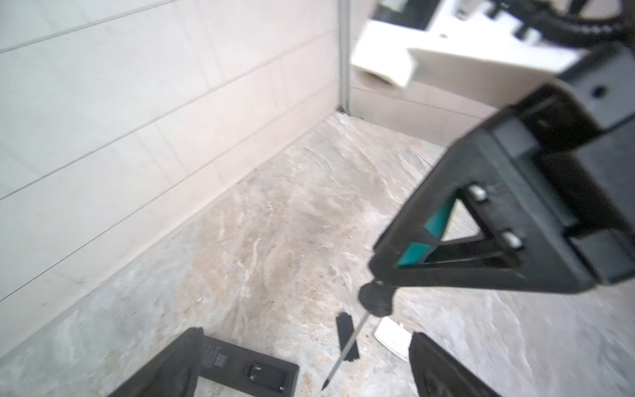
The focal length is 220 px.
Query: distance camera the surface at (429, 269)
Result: 11.3 cm or so.
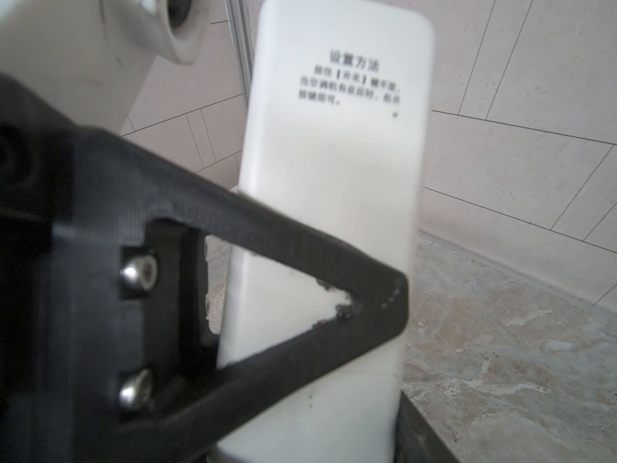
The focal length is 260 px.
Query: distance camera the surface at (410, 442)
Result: 6.1 cm or so.
